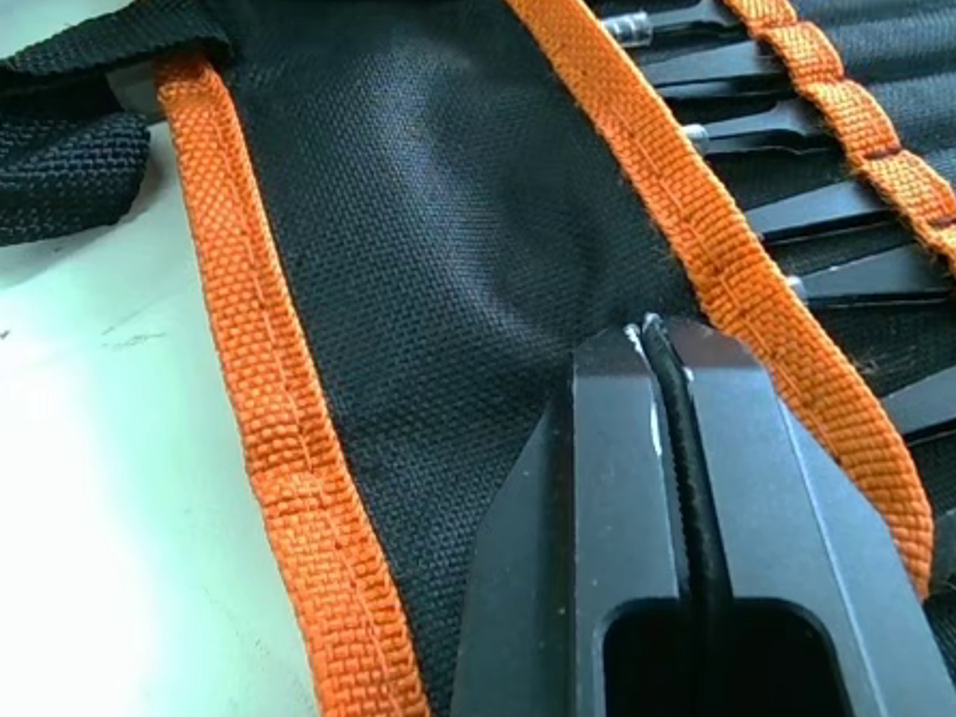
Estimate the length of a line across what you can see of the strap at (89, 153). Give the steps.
Actual span ≈ 2.6 cm
Edges: (39, 42), (119, 218)
Span in the image = √((119 - 39)² + (218 - 42)²) = 193 px
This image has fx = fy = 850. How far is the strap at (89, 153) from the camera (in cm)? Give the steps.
Depth = focal length × actual span / span in the image = 850 × 2.6 / 193 = 11.5 cm
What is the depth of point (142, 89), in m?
0.122
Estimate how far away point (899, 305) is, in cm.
11.3
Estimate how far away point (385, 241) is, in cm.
10.9
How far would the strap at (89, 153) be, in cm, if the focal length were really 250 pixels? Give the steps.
Depth = focal length × actual span / span in the image = 250 × 2.6 / 193 = 3.4 cm
